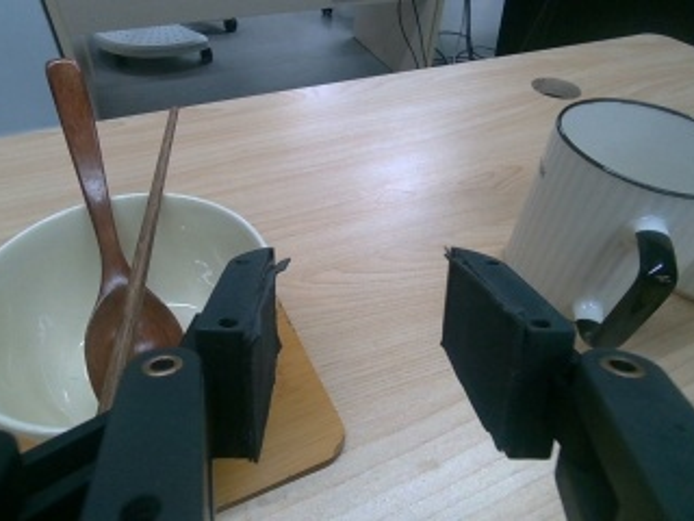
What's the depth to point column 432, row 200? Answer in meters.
Approx. 0.345 metres
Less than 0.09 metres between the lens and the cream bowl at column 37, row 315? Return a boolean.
False
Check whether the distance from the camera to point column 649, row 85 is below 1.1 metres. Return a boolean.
True
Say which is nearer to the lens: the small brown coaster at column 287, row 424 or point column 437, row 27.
The small brown coaster at column 287, row 424
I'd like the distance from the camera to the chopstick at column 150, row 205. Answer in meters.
Approx. 0.205 metres
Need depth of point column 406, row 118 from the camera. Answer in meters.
Approx. 0.429 metres
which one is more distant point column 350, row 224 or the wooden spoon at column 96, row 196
Point column 350, row 224
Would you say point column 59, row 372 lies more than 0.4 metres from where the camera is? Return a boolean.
False
